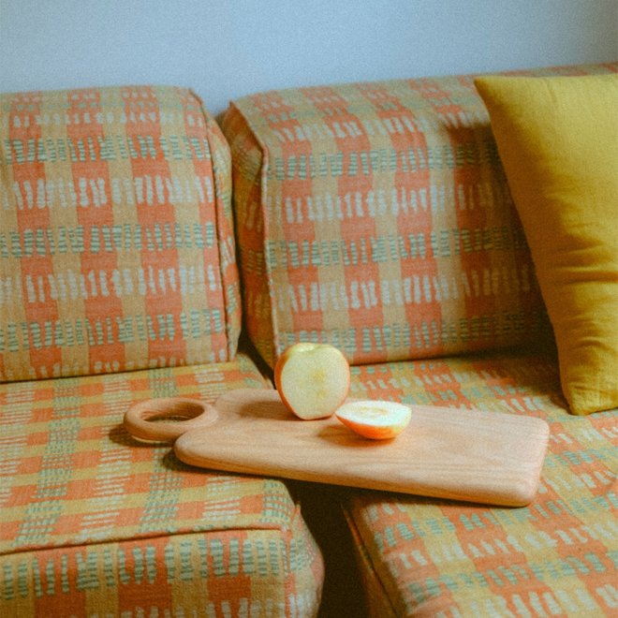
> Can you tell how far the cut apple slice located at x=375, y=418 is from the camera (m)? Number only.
1.10
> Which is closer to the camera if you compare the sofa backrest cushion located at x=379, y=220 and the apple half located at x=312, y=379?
apple half
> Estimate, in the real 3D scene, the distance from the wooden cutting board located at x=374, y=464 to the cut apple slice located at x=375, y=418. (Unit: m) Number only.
0.05
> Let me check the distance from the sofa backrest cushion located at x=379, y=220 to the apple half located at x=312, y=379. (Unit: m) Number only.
0.26
